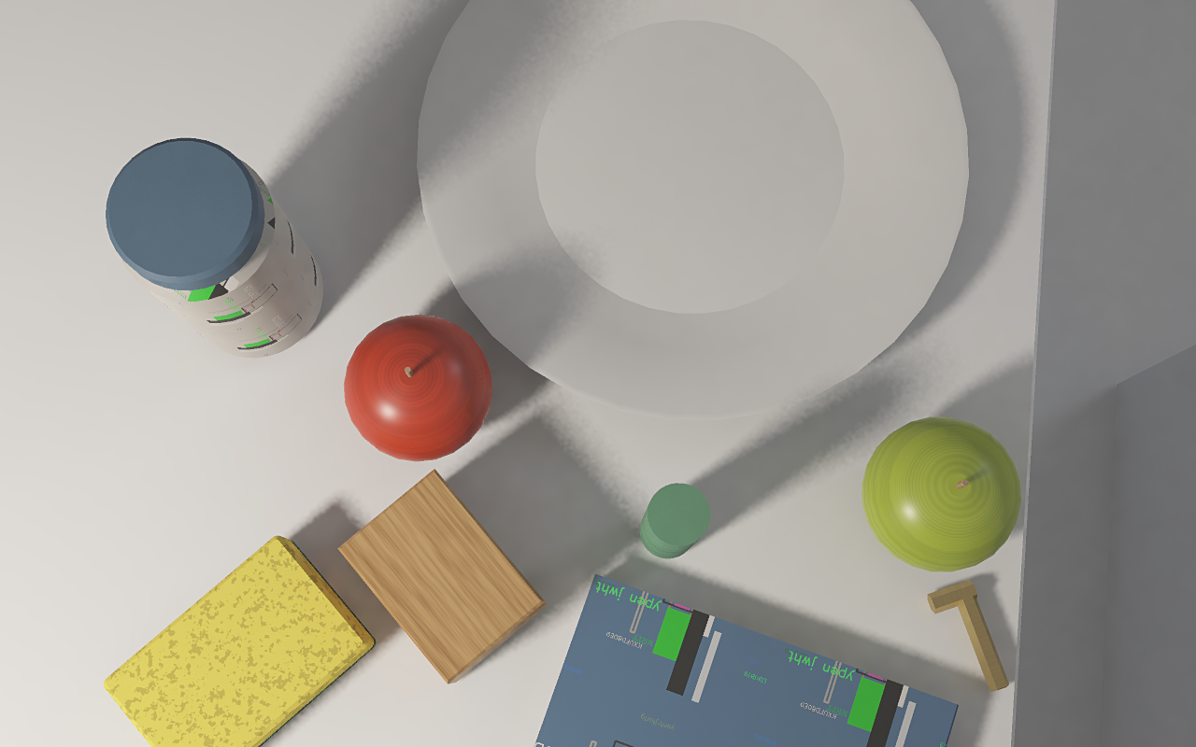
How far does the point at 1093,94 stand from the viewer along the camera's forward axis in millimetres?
1627

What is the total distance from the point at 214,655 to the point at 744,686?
230 mm

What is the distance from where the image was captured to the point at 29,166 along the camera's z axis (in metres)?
0.674

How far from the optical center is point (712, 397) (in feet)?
2.083

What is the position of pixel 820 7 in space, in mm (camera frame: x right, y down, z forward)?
(108, -178, 681)

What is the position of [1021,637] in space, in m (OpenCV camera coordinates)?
(0.455, 0.283, 1.504)

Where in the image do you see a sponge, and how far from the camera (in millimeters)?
(242, 655), 603 millimeters

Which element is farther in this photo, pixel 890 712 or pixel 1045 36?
pixel 1045 36

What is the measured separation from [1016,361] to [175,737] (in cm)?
41.5

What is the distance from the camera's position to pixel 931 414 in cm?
65.6

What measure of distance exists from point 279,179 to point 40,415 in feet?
0.514

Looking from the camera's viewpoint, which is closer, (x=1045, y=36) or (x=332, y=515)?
(x=332, y=515)

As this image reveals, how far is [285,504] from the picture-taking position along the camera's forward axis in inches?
25.34

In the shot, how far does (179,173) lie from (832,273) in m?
0.299

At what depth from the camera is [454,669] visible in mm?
586

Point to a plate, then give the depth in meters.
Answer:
(693, 190), 0.672 meters

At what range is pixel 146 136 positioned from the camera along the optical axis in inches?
26.70

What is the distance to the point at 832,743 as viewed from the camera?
0.611m

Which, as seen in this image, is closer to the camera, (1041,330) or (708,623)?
(708,623)
